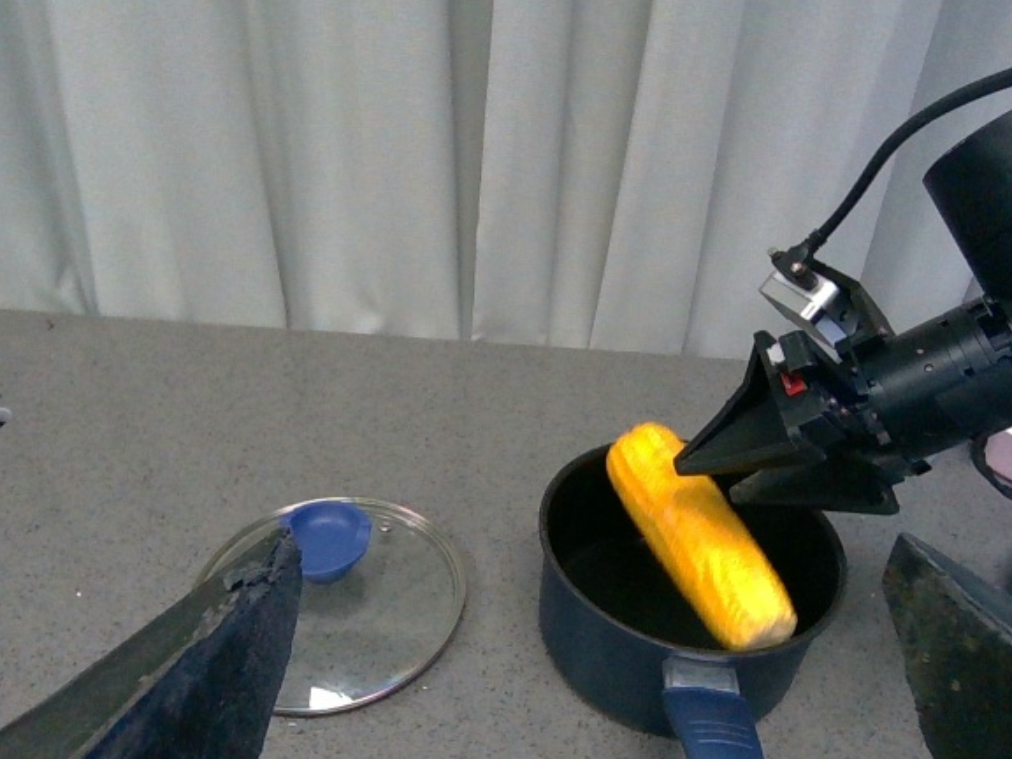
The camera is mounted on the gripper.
The maximum extent of the corn located at column 686, row 519 is roughly 130mm.
The span of the corn located at column 686, row 519 from edge to edge is 46mm.
